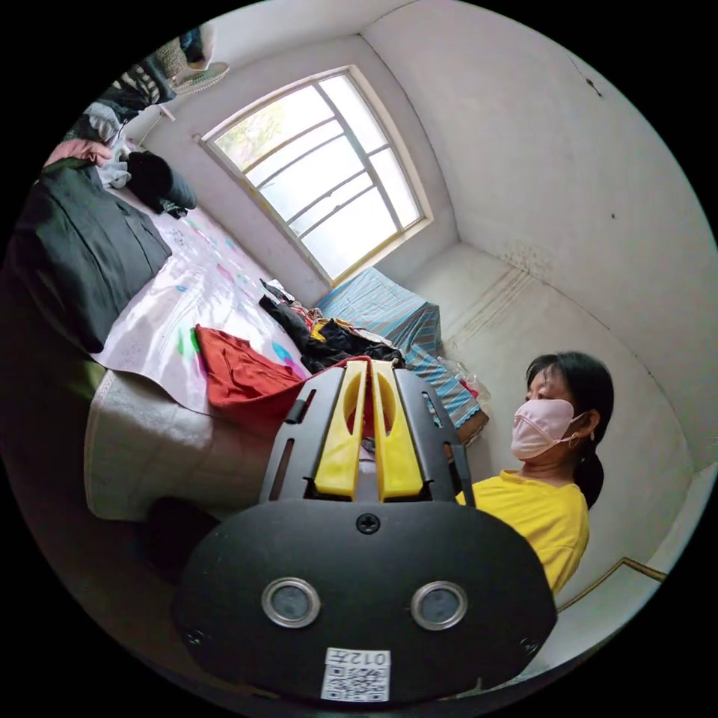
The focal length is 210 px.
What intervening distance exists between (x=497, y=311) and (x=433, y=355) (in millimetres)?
1417

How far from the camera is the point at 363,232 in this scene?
303.4 centimetres

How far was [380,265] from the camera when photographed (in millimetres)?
3290

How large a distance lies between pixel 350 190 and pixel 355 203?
221 mm

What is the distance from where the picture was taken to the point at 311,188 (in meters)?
2.227

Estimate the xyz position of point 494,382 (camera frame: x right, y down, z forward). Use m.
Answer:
(1.657, 0.208, 2.272)

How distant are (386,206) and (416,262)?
1146 mm

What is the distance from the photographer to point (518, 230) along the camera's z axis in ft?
7.089

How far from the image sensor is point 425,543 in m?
0.041

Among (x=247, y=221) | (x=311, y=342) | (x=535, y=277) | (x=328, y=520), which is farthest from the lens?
(x=535, y=277)

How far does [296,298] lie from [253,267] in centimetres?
102.2

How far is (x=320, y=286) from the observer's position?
10.076 feet

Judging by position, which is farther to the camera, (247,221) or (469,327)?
(469,327)

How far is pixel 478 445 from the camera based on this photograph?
81.09 inches

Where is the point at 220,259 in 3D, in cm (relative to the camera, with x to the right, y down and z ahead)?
(-96.3, -73.2, 115.0)

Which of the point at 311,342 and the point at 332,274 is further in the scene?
the point at 332,274

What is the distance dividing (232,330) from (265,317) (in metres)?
0.541

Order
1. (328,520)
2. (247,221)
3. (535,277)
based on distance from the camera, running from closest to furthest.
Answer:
(328,520)
(247,221)
(535,277)

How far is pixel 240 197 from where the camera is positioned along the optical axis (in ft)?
5.888

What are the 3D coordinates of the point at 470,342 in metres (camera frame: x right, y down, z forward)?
(1.506, -0.311, 2.639)

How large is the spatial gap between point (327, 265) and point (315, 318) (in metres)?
1.799

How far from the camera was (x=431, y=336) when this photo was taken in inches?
89.01

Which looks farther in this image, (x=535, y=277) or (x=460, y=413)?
(x=535, y=277)
